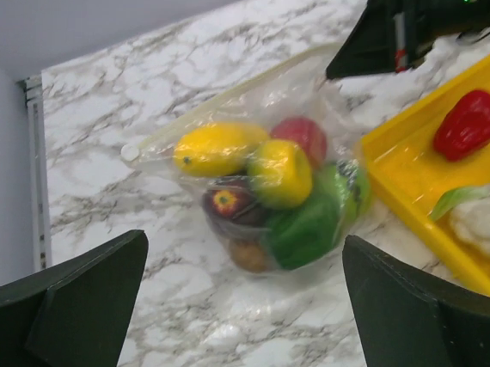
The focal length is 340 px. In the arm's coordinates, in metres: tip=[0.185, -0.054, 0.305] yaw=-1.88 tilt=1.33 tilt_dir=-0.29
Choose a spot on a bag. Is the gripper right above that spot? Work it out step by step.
Bag: pixel (264, 154)
Going straight down, the gripper lands at: (277, 322)
Offset right in the picture ≈ 0.002 m
Offset up in the picture ≈ 0.122 m
Picture right, in the arm's axes = (cos(yaw), sin(yaw)) = (cos(-1.88), sin(-1.88)) = (-0.304, -0.953)
Picture up, in the arm's axes = (-sin(yaw), cos(yaw)) = (0.953, -0.304)
Move = offset right · picture right + offset up · picture up = 0.002 · (-0.304, -0.953) + 0.122 · (0.953, -0.304) = (0.116, -0.039) m
Goal = tip + move = (0.185, -0.054) + (0.116, -0.039) = (0.301, -0.093) m
Length of the move = √(0.116² + (-0.039)²) = 0.122 m
Lined up (within 0.02 m)? 0.122 ≥ 0.02, so no
